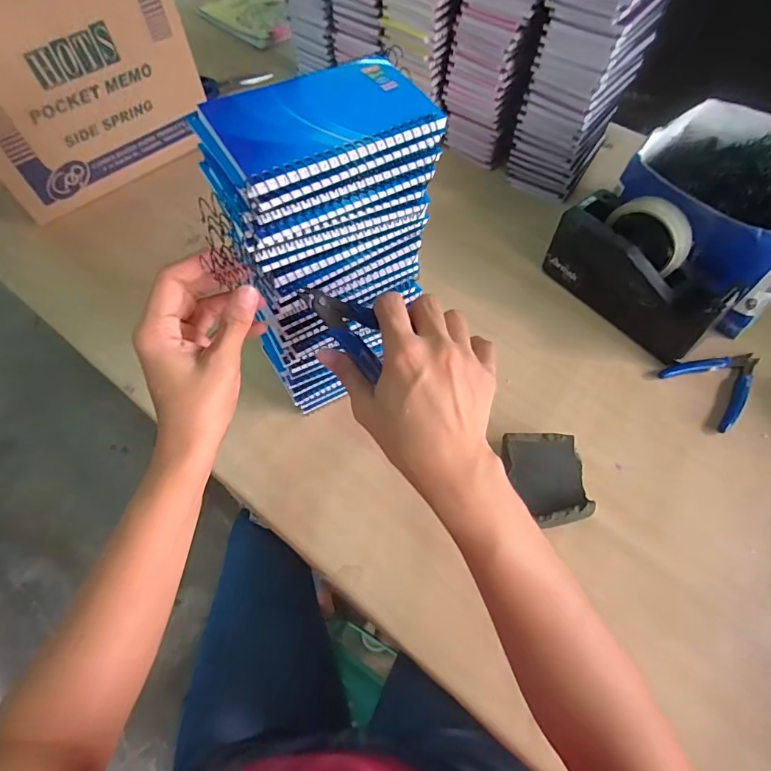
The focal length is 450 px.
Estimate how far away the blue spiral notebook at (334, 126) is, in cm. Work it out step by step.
Edges: (228, 161), (422, 91)
Real size ≈ 13.0 cm
Size in pixels = sqrt((422 - 228)^2 + (161 - 91)^2) = 206 px
Depth = focal length * real size / size in pixels = 450 * 13.0 / 206 = 28.4 cm
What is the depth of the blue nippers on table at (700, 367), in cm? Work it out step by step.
Edges: (656, 376), (753, 376)
Real size ≈ 11.0 cm
Size in pixels = 753 - 656 = 97 px
Depth = focal length * real size / size in pixels = 450 * 11.0 / 97 = 51.0 cm
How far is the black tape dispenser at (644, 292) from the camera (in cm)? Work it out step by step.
Edges: (560, 218), (704, 337)
Real size ≈ 21.7 cm
Size in pixels = sqrt((704 - 560)^2 + (337 - 218)^2) = 187 px
Depth = focal length * real size / size in pixels = 450 * 21.7 / 187 = 52.2 cm
